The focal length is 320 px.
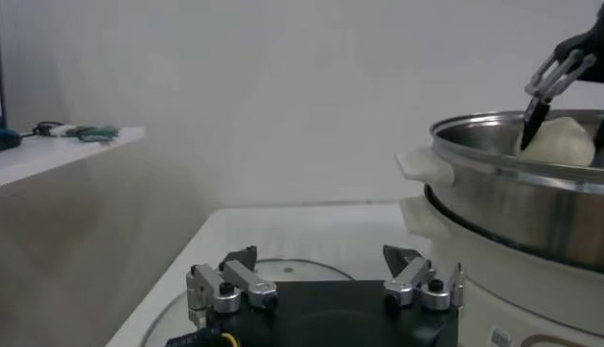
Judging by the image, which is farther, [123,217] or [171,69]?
[123,217]

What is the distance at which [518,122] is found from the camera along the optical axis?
0.425m

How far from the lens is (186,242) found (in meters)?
0.783

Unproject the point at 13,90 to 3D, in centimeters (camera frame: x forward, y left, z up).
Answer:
(70.4, 64.2, 18.4)

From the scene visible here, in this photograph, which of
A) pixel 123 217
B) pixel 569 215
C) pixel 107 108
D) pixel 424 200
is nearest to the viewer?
pixel 569 215

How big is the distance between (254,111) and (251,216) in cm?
22.5

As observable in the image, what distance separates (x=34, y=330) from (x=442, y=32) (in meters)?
1.301

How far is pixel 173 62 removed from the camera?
2.161 ft

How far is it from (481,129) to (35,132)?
73.4cm

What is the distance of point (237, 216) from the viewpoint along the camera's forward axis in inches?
27.19

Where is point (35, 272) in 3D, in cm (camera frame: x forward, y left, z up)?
(83.7, 71.2, -26.5)

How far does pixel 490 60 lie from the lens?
605mm

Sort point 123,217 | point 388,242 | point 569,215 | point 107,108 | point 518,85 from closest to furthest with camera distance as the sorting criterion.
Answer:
point 569,215 → point 388,242 → point 518,85 → point 107,108 → point 123,217

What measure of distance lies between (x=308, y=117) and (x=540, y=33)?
0.465 m

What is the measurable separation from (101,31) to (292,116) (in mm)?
432

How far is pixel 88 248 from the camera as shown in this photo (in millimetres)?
805

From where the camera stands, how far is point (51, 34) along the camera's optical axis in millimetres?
662

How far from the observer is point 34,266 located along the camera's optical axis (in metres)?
0.829

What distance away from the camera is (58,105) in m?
0.706

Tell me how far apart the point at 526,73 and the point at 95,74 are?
0.887m

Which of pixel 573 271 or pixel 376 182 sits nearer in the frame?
pixel 573 271

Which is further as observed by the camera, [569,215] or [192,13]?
[192,13]

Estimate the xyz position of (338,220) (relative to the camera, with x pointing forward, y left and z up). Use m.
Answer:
(0.640, -0.075, -0.097)
